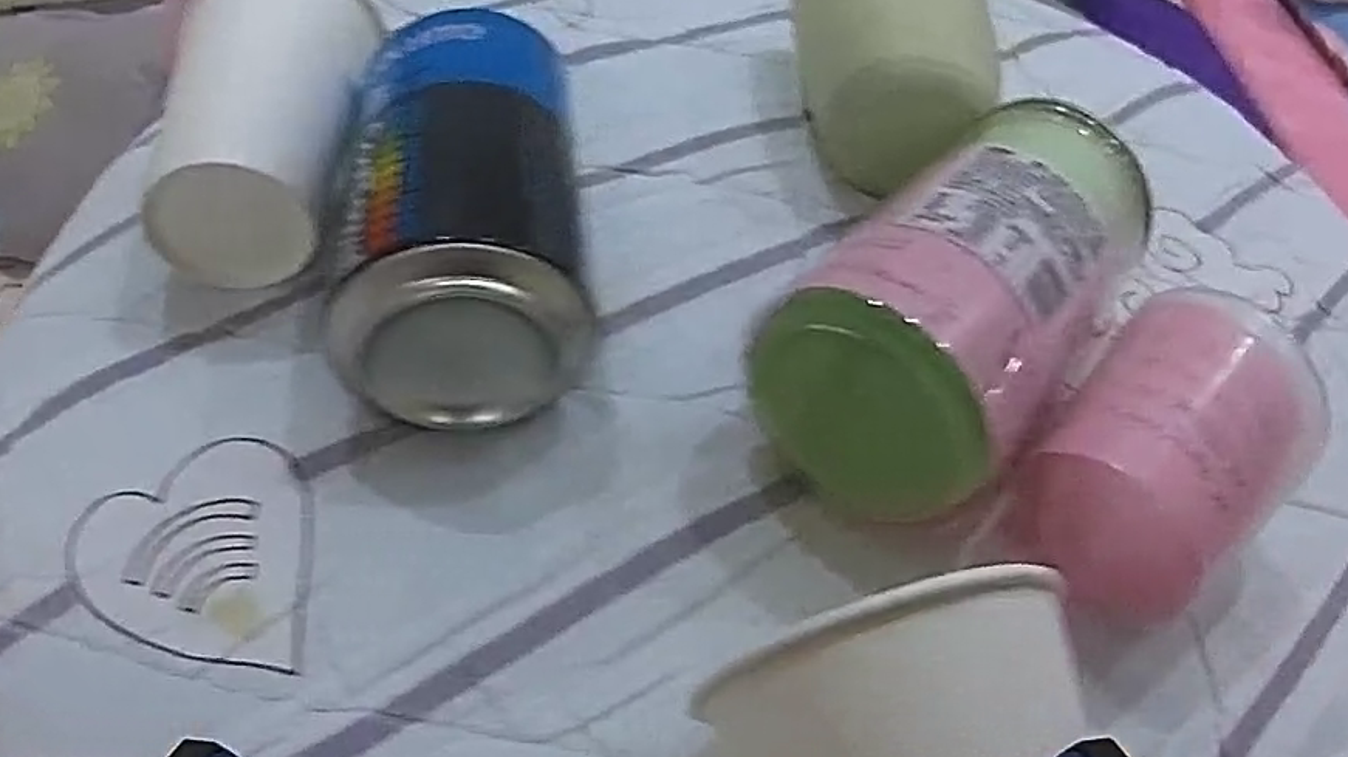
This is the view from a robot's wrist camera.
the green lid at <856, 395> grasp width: 2.3 in
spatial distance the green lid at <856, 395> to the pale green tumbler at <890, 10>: 6.4 in
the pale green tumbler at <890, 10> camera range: 11.2 in
